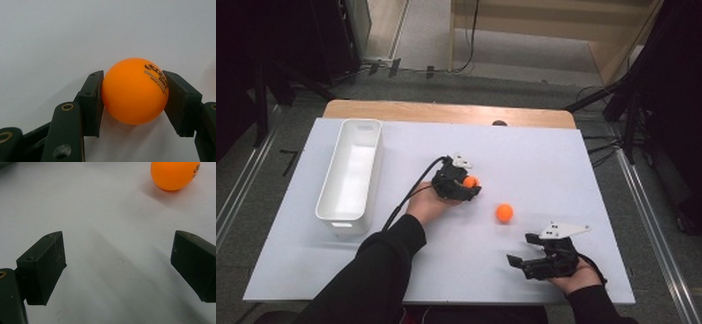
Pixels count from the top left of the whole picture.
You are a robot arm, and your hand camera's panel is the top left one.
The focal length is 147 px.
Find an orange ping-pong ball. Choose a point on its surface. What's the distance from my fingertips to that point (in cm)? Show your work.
Where the fingertips would meet: pixel (130, 83), depth ≈ 11.2 cm
Orange ping-pong ball: pixel (134, 94), depth ≈ 6.7 cm
Ahead = object depth - fingertip depth = 6.7 - 11.2 = -4.5 cm
Right of the fingertips ≈ -0.2 cm
Down from the fingertips ≈ 0.4 cm
Straight-line distance = √(ahead² + right² + down²) = √((-4.5)² + (-0.2)² + 0.4²) = 4.5 cm
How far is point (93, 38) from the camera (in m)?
0.140
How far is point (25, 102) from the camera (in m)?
0.106
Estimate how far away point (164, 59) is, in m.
0.136
